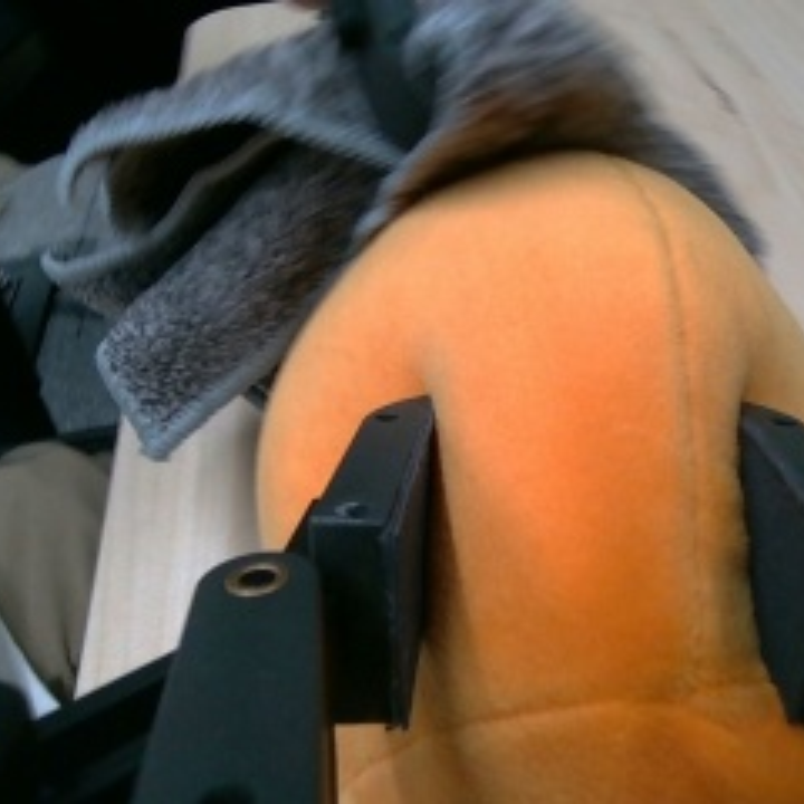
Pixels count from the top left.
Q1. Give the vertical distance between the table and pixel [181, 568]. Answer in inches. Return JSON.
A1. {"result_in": 0.0}

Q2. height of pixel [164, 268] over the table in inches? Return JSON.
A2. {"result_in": 3.1}

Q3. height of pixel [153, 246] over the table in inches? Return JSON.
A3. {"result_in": 3.3}

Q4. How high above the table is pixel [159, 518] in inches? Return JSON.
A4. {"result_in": 0.0}

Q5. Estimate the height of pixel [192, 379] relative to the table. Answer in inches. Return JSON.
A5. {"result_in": 2.4}

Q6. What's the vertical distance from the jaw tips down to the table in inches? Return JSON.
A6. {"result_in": 3.6}

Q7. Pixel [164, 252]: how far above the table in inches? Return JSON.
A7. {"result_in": 3.2}

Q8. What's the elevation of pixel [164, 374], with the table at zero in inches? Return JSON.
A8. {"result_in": 2.4}

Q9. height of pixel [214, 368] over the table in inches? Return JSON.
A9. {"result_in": 2.4}

